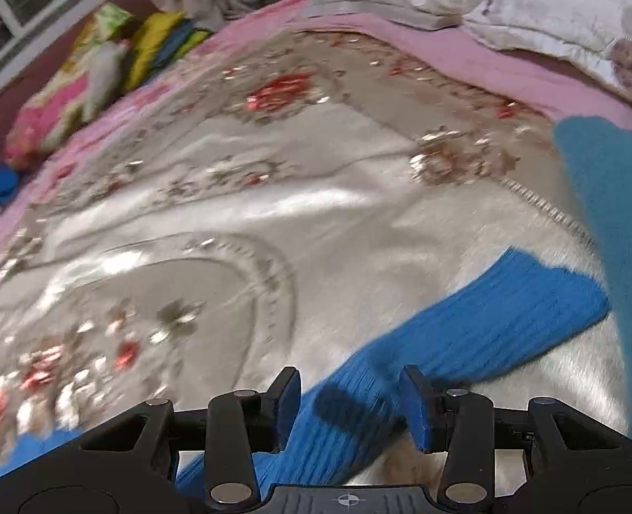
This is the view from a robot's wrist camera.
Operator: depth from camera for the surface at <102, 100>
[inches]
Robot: about 49 inches
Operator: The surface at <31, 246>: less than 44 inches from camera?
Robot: yes
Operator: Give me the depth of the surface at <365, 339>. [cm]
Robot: about 22 centimeters
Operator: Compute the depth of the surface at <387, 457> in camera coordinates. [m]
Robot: about 0.17 meters
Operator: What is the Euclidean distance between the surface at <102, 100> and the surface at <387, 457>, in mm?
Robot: about 1503 millimeters
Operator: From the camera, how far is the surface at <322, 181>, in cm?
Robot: about 34 centimeters
